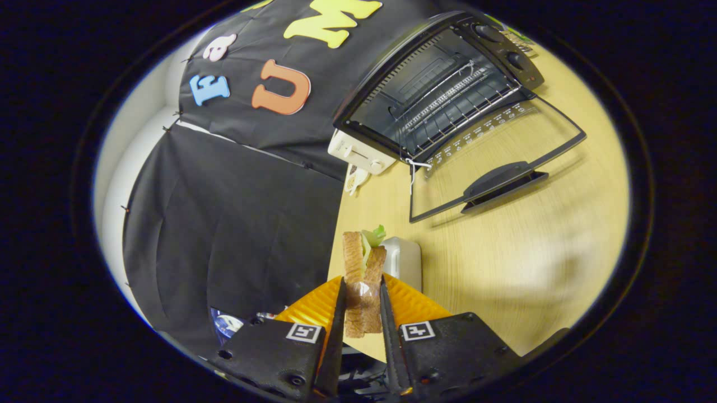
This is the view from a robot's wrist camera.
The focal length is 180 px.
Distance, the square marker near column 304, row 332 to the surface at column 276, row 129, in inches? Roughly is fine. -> 37 inches
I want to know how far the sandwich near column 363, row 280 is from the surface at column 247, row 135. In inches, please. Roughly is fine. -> 40 inches
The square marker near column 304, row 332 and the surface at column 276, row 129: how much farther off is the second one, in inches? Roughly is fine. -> 27 inches
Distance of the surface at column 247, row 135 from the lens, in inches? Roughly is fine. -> 30 inches
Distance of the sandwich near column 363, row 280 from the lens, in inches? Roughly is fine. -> 5 inches
